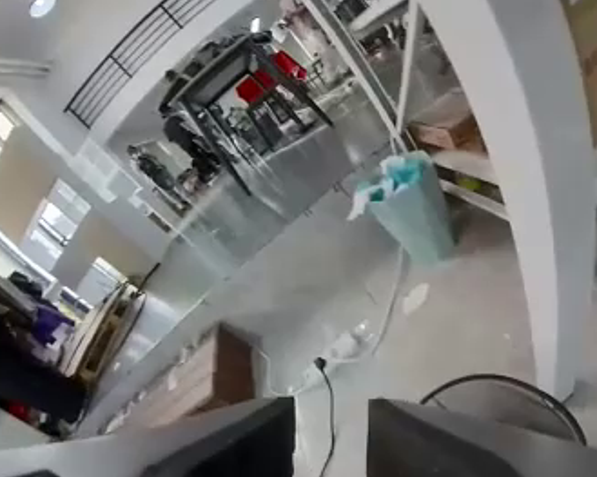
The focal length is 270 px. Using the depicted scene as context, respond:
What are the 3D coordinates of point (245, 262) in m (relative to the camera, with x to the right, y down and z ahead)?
(-0.198, 0.086, 1.018)

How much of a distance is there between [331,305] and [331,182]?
46.2cm

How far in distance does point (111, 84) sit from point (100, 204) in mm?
5085

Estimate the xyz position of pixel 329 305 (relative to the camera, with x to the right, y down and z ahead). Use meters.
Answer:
(0.116, 0.255, 1.010)

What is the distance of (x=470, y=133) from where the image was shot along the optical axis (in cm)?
67.1

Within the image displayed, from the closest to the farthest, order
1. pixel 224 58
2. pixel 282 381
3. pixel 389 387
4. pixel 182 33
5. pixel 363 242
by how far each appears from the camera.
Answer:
pixel 389 387 < pixel 282 381 < pixel 363 242 < pixel 224 58 < pixel 182 33

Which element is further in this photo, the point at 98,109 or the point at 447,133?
the point at 98,109

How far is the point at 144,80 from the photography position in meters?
5.58

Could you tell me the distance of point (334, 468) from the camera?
0.55 meters

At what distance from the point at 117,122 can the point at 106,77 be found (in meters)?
1.11

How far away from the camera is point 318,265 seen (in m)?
1.04

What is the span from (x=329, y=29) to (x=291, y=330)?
1.06 metres

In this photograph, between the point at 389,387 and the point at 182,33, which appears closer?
the point at 389,387

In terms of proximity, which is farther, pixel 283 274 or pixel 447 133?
pixel 283 274

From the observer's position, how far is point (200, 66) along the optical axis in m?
1.63

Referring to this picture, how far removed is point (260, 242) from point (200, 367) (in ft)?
1.70

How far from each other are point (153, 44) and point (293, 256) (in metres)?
7.07

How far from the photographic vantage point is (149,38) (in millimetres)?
5250

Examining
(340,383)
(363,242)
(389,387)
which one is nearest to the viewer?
(389,387)

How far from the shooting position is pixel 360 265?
3.407ft

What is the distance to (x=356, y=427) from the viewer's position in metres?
0.60

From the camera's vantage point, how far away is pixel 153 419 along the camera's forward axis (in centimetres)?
89.2

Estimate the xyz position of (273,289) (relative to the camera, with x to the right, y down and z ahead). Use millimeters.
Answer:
(-101, 198, 1057)
